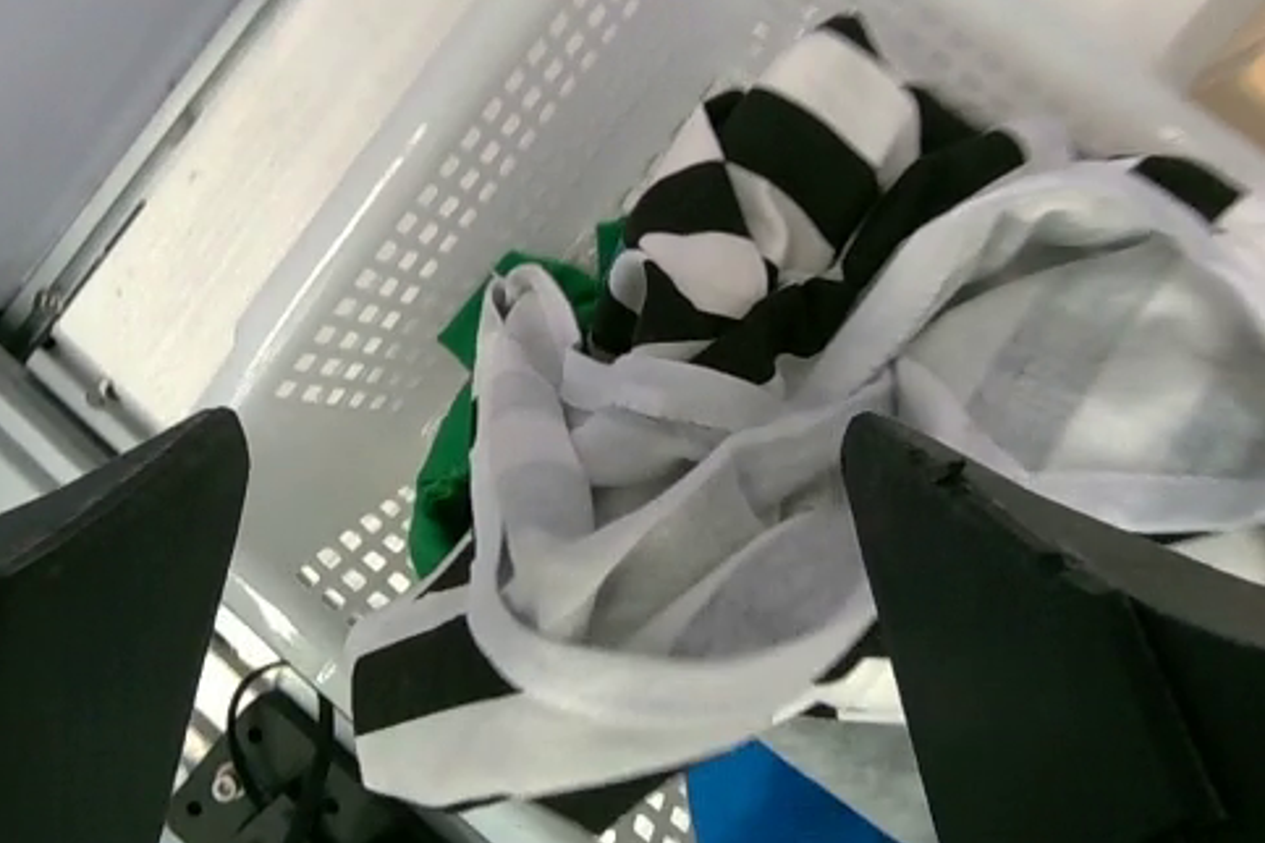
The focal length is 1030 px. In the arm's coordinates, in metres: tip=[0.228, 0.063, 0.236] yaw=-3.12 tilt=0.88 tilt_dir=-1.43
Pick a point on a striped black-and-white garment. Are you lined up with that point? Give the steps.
Striped black-and-white garment: pixel (1114, 328)
Where the gripper would land if lowered straight down: (602, 404)
Error right in the picture ~ 0.101 m
Error up in the picture ~ 0.017 m
Picture right, in the arm's axes = (cos(yaw), sin(yaw)) = (cos(-3.12), sin(-3.12)) = (-1.000, -0.022)
Picture up, in the arm's axes = (-sin(yaw), cos(yaw)) = (0.022, -1.000)
Move = error right * picture right + error up * picture up = 0.101 * (-1.000, -0.022) + 0.017 * (0.022, -1.000) = (-0.101, -0.019) m
Goal = tip + move = (0.228, 0.063) + (-0.101, -0.019) = (0.127, 0.044) m
Distance to move = sqrt((-0.101)**2 + (-0.019)**2) = 0.103 m
Lined up (within 0.02 m)? 0.103 >= 0.02, so no
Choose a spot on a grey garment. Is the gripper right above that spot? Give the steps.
Grey garment: pixel (862, 760)
Where the gripper would land if lowered straight down: (602, 404)
Error right in the picture ~ 0.058 m
Error up in the picture ~ -0.085 m
Picture right, in the arm's axes = (cos(yaw), sin(yaw)) = (cos(-3.12), sin(-3.12)) = (-1.000, -0.022)
Picture up, in the arm's axes = (-sin(yaw), cos(yaw)) = (0.022, -1.000)
Move = error right * picture right + error up * picture up = 0.058 * (-1.000, -0.022) + (-0.085) * (0.022, -1.000) = (-0.060, 0.084) m
Goal = tip + move = (0.228, 0.063) + (-0.060, 0.084) = (0.168, 0.147) m
Distance to move = sqrt((-0.060)**2 + 0.084**2) = 0.103 m
Lined up (within 0.02 m)? 0.103 >= 0.02, so no
